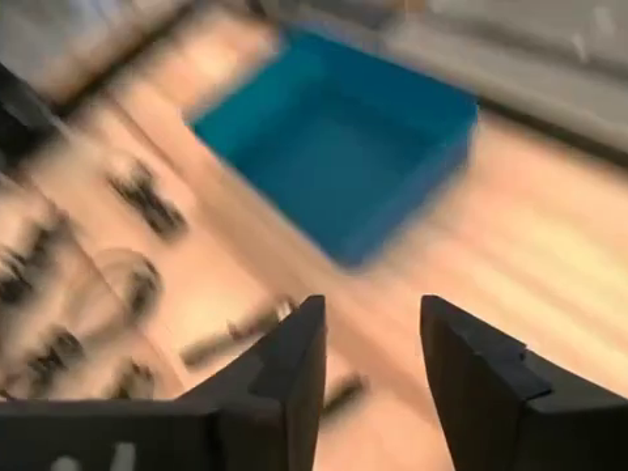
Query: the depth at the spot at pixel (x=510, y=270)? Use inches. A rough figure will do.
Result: I'd estimate 13 in.
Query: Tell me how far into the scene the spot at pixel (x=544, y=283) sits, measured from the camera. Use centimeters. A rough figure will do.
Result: Around 33 cm.
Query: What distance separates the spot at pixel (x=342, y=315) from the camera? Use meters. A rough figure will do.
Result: 0.36 m or so.
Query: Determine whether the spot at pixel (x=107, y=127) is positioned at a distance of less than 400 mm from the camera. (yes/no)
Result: No
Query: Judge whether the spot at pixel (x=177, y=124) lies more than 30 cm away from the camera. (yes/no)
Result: Yes
